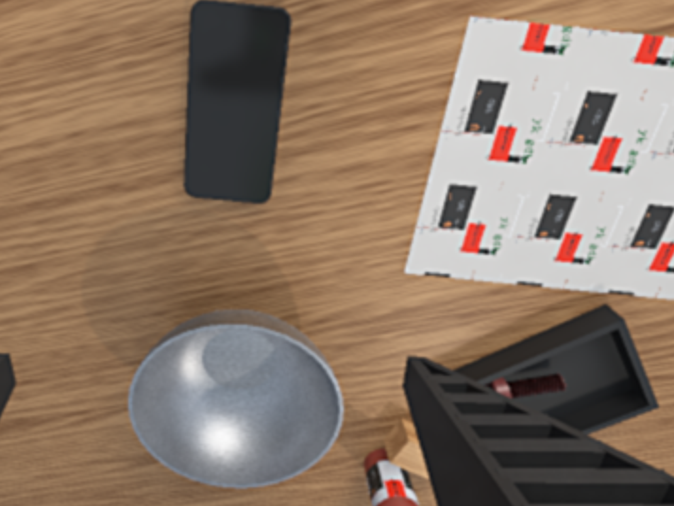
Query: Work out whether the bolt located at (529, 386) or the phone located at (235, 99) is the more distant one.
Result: The bolt, it's more distant.
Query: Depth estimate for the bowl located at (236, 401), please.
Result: Around 46.9 cm.
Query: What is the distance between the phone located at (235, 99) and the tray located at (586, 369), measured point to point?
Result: Approximately 41.6 cm.
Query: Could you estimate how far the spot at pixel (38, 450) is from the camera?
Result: Maybe 47.8 cm.
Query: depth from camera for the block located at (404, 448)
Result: Looks like 49.5 cm.
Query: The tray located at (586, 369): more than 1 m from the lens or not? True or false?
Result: false
